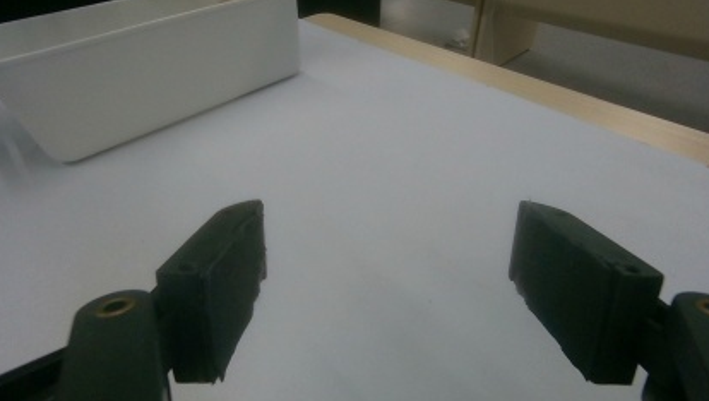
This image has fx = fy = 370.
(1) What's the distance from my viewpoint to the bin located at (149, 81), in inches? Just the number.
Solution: 12.9
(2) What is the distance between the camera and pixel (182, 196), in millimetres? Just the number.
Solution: 292
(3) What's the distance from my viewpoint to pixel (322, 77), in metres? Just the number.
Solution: 0.432
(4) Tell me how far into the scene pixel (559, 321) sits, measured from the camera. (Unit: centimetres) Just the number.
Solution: 7.9
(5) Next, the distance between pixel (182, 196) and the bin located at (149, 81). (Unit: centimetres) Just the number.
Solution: 11.7
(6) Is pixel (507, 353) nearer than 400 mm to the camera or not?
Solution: yep
